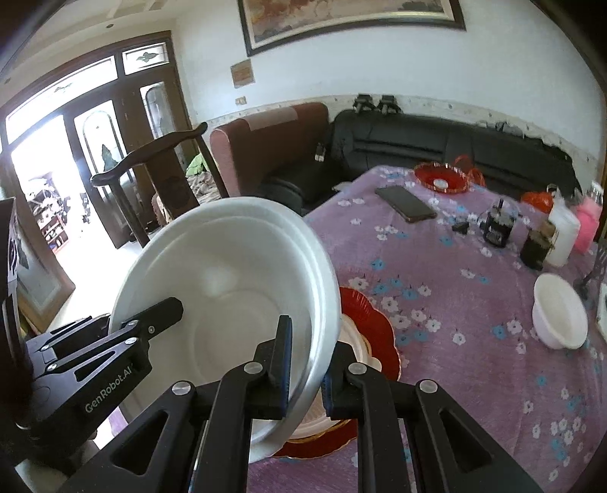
I'm trying to tell which is farther from the camera, the point at (x=412, y=90) or the point at (x=205, y=338).
[a] the point at (x=412, y=90)
[b] the point at (x=205, y=338)
-> a
If you stretched a string from the point at (x=205, y=338) straight to the point at (x=323, y=366), how long would it be?
[a] 4 inches
[b] 3 inches
-> a
what is distance between the point at (x=164, y=158) and the point at (x=412, y=90)
[a] 29 inches
[b] 62 inches
-> b
